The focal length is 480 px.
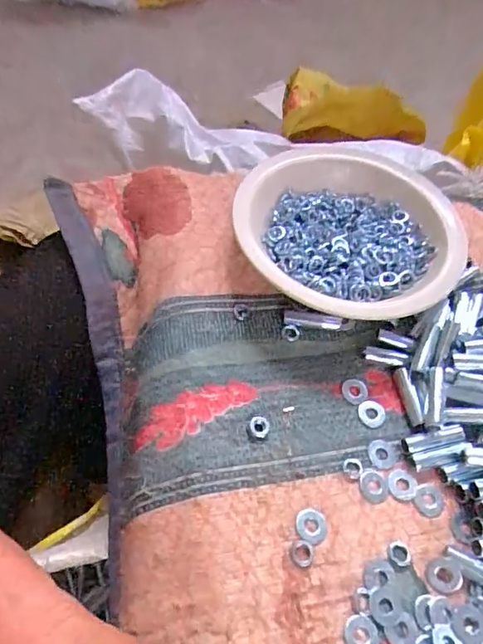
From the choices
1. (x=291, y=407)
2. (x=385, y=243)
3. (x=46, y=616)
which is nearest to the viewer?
(x=46, y=616)

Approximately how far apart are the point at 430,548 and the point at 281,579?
0.092 meters

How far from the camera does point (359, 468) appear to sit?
1.003ft

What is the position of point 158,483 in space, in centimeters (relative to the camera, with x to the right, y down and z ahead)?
(-5.0, 9.8, 29.3)

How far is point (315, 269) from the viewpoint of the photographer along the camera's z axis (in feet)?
1.147

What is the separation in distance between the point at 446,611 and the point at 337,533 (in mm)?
69

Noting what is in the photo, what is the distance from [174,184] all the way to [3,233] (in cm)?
37.6

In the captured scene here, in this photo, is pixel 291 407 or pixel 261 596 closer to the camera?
pixel 261 596

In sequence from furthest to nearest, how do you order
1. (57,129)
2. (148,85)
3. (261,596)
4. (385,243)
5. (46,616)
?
1. (57,129)
2. (148,85)
3. (385,243)
4. (261,596)
5. (46,616)

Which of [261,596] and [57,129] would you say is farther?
[57,129]

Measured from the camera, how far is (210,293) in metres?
0.357

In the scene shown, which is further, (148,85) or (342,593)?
(148,85)

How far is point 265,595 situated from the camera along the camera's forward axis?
0.258m

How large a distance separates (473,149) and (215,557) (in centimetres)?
76.9

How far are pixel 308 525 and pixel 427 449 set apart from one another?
93mm

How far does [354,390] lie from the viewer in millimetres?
335

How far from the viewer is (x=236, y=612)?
25.3 cm

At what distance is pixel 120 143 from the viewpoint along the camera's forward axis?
79.6 cm

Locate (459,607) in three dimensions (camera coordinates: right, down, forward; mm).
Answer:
(121, 158, 266)

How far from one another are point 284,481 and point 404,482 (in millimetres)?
77

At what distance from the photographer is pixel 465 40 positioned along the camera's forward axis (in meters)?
1.107

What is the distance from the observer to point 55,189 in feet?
1.229

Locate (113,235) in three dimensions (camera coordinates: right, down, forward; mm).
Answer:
(-105, -71, 395)
